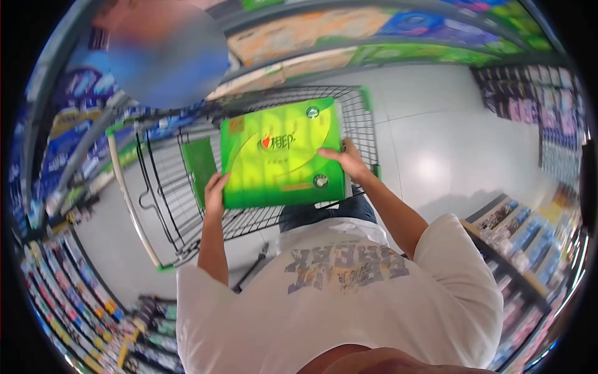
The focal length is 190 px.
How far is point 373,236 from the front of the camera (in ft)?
1.879

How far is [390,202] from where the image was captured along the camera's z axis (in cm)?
38.7

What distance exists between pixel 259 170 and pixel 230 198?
11.3cm

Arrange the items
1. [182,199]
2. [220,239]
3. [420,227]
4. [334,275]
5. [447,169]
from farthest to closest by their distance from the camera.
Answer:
1. [447,169]
2. [182,199]
3. [220,239]
4. [420,227]
5. [334,275]

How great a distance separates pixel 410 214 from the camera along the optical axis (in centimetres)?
36.5

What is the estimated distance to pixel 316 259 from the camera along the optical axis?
31.0cm

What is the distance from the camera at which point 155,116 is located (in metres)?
0.673

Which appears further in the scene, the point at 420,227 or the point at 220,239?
the point at 220,239

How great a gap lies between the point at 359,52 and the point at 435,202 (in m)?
1.388

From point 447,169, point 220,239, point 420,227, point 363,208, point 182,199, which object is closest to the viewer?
point 420,227

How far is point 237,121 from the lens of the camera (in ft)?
1.623

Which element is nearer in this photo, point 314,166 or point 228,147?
point 314,166

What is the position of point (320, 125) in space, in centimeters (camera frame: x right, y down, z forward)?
(4.2, -15.5, 45.0)

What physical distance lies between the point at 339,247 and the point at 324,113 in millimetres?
314

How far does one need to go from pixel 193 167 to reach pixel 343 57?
3.063ft

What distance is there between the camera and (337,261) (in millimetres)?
301

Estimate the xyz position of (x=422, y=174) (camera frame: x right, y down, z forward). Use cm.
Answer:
(98.1, -12.2, 136.6)

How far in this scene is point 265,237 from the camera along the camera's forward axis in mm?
1430

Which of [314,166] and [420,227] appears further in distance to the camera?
[314,166]

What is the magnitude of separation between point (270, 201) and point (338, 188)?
170 millimetres

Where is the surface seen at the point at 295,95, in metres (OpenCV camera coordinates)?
(-0.052, -0.610, 1.142)

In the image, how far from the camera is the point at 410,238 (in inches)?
13.95

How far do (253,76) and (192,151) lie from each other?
457 mm
